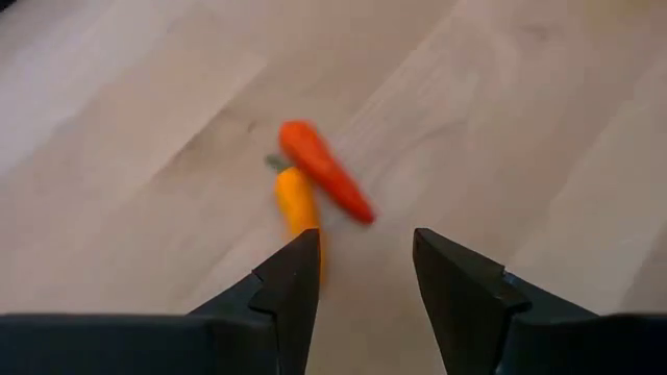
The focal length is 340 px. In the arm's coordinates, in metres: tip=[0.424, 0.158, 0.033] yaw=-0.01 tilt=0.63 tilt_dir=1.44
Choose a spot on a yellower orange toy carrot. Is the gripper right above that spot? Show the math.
Yellower orange toy carrot: pixel (297, 208)
Going straight down, the gripper lands at: (355, 257)
Error right in the image ≈ -0.023 m
Error up in the image ≈ 0.018 m
Image right, in the arm's axes = (cos(yaw), sin(yaw)) = (cos(-0.01), sin(-0.01)) = (1.000, -0.010)
Image up, in the arm's axes = (-sin(yaw), cos(yaw)) = (0.010, 1.000)
Move = error right * image right + error up * image up = -0.023 * (1.000, -0.010) + 0.018 * (0.010, 1.000) = (-0.023, 0.018) m
Goal = tip + move = (0.424, 0.158) + (-0.023, 0.018) = (0.401, 0.176) m
Distance to move = sqrt((-0.023)^2 + 0.018^2) = 0.029 m
Lined up (within 0.02 m)? 0.029 >= 0.02, so no
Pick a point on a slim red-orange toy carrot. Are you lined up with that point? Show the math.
Slim red-orange toy carrot: pixel (324, 171)
Going straight down, the gripper lands at: (355, 257)
Error right in the image ≈ -0.013 m
Error up in the image ≈ 0.033 m
Image right, in the arm's axes = (cos(yaw), sin(yaw)) = (cos(-0.01), sin(-0.01)) = (1.000, -0.010)
Image up, in the arm's axes = (-sin(yaw), cos(yaw)) = (0.010, 1.000)
Move = error right * image right + error up * image up = -0.013 * (1.000, -0.010) + 0.033 * (0.010, 1.000) = (-0.013, 0.033) m
Goal = tip + move = (0.424, 0.158) + (-0.013, 0.033) = (0.411, 0.191) m
Distance to move = sqrt((-0.013)^2 + 0.033^2) = 0.035 m
Lined up (within 0.02 m)? 0.035 >= 0.02, so no
